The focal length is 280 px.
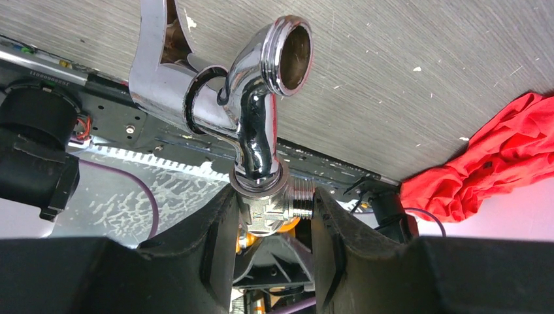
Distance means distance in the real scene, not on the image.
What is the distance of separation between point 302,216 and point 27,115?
0.971 feet

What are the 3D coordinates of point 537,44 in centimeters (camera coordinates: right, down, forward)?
(33.2, -14.6, 35.7)

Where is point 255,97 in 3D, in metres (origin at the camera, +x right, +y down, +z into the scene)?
(-0.007, -0.021, 0.096)

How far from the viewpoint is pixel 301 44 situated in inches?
3.71

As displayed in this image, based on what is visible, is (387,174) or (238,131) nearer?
(238,131)

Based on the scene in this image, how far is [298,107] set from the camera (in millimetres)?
387

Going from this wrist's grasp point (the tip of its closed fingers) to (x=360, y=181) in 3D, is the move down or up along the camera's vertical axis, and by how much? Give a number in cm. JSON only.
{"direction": "down", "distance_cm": 2.8}

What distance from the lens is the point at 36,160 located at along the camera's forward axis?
236mm

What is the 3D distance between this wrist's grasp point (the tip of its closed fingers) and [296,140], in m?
0.30

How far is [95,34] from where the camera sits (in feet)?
0.89

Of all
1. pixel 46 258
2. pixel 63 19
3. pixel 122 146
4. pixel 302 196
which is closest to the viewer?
pixel 46 258

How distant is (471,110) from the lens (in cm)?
44.7

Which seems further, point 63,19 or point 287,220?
point 63,19

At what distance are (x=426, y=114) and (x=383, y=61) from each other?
0.485 feet

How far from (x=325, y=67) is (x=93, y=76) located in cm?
26.5

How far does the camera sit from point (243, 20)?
0.28 m

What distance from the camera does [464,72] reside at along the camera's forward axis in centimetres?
37.9

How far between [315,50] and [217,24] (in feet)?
0.36

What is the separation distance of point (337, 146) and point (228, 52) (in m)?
0.25

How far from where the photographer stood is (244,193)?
0.12 m

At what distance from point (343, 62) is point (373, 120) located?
129 millimetres

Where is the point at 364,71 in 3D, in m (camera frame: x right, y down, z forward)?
(0.110, -0.109, 0.353)

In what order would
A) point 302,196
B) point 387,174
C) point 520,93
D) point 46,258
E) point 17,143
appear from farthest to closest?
1. point 387,174
2. point 520,93
3. point 17,143
4. point 302,196
5. point 46,258

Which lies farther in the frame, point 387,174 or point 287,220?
point 387,174

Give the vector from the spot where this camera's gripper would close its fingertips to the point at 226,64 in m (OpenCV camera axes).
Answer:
(-0.054, -0.124, 0.167)

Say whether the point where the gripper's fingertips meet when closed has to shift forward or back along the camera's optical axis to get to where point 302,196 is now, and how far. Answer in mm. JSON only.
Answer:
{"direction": "back", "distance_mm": 22}

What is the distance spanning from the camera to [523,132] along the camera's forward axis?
1.531 ft
